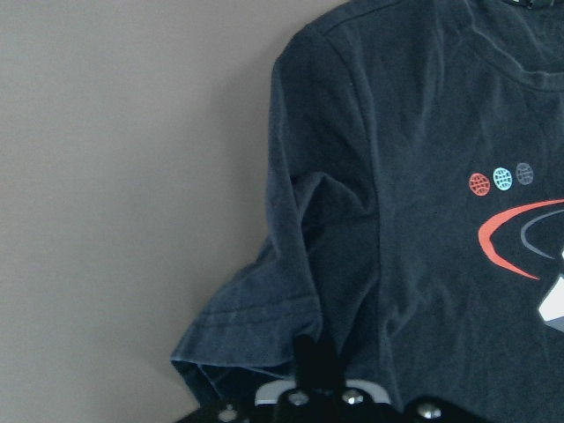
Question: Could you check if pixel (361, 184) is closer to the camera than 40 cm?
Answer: Yes.

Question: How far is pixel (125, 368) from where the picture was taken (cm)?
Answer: 20.2 cm.

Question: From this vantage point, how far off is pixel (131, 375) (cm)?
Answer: 20.2 cm.

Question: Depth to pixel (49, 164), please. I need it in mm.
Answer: 220 mm.

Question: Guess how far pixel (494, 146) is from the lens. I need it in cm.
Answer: 30.7 cm.

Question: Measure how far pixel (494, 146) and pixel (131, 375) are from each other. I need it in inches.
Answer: 11.3 in.

